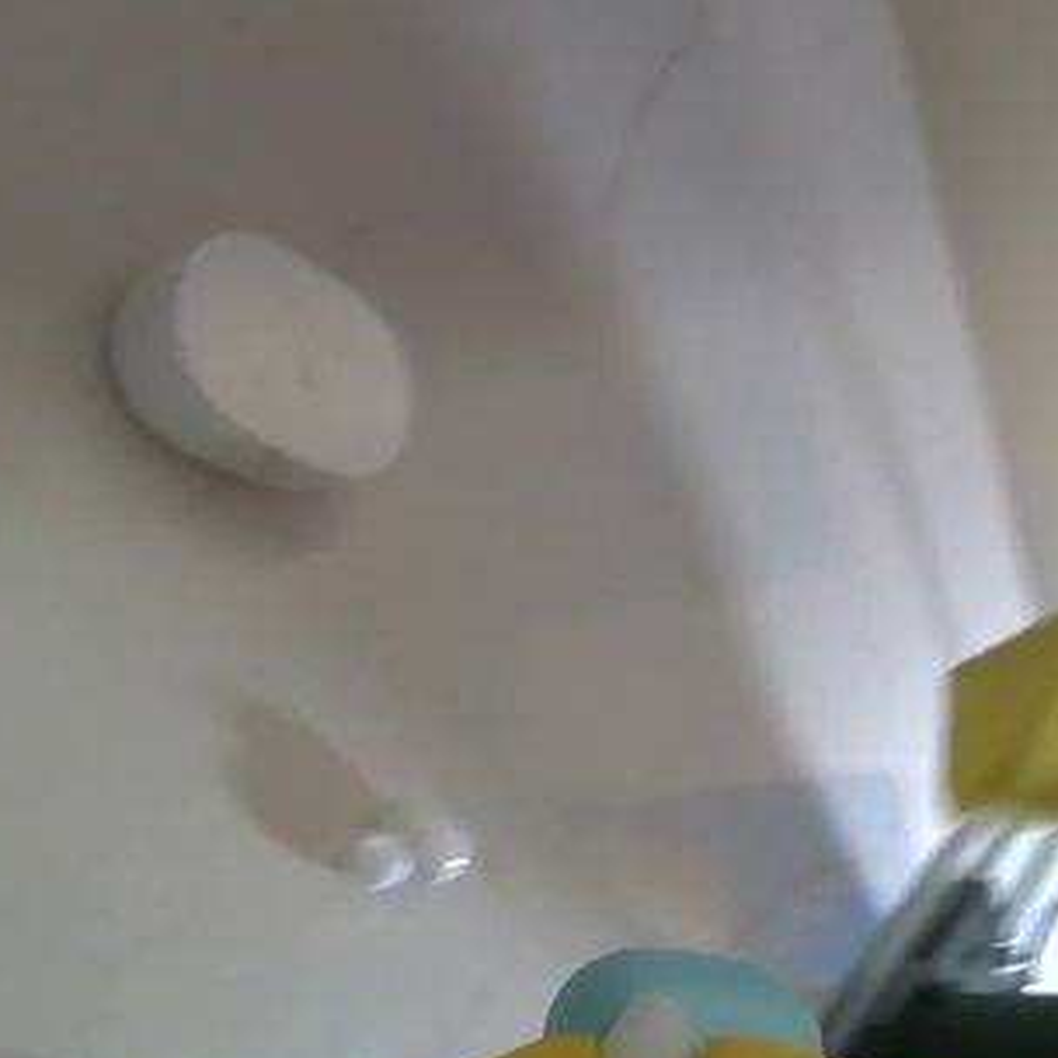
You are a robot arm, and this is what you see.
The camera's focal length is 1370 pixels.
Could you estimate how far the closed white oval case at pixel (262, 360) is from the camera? Roughly 24.9 cm.
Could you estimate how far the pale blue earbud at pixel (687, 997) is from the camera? Roughly 9.8 cm.
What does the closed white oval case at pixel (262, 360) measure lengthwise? Roughly 6.0 cm.
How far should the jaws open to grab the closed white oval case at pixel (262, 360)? Roughly 4.3 cm.
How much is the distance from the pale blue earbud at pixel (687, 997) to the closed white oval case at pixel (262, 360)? Roughly 18.2 cm.
